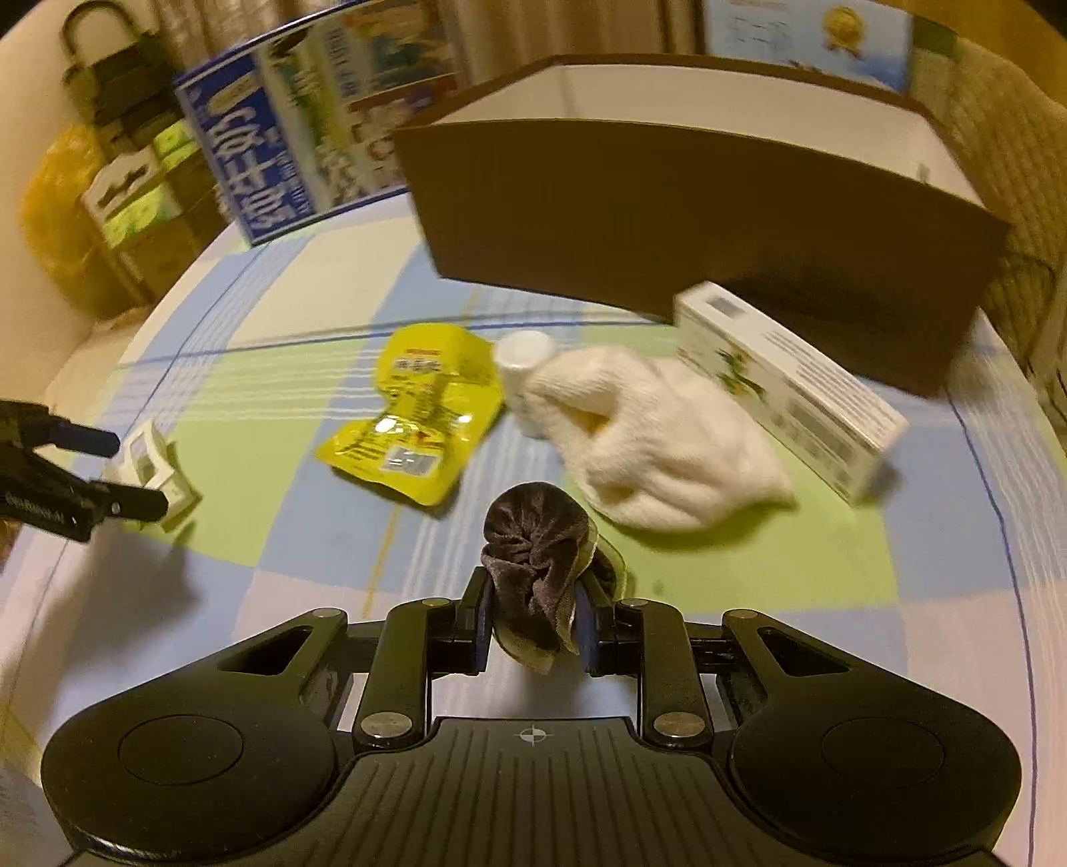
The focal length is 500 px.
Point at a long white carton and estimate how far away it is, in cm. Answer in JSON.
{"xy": [805, 399], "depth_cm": 18.8}
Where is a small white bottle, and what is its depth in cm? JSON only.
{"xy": [520, 353], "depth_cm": 21.1}
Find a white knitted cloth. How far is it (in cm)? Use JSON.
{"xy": [657, 447], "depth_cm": 16.8}
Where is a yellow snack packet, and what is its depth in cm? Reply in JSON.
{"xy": [435, 374], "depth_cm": 25.1}
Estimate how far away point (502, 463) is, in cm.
23.5
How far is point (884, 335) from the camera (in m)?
0.204
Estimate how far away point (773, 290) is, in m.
0.223
